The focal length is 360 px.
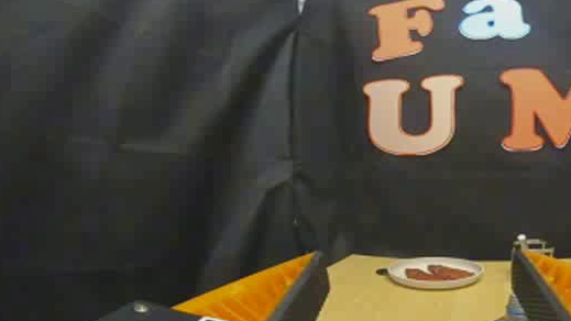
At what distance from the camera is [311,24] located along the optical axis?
107.4cm

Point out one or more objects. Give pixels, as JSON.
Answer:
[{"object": "white plate", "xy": [435, 273]}]

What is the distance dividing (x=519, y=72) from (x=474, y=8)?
252 millimetres

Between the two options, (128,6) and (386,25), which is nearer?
(128,6)

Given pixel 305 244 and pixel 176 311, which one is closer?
pixel 176 311

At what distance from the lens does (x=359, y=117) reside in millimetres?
963

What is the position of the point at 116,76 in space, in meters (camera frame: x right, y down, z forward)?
(-0.375, -0.185, 0.689)

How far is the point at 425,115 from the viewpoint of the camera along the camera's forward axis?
856mm

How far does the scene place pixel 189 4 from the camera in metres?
0.810

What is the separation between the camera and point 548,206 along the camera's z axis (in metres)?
0.662

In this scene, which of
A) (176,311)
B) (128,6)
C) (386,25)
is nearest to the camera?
(176,311)

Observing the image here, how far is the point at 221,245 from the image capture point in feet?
3.044

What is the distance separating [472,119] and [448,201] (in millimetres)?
244

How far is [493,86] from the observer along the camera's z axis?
0.756m

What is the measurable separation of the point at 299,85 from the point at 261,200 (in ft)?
1.318

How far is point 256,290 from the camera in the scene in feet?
0.389

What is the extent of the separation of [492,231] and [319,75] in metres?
0.685

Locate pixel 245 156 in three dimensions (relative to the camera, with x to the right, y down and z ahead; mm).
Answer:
(-112, -11, 1003)
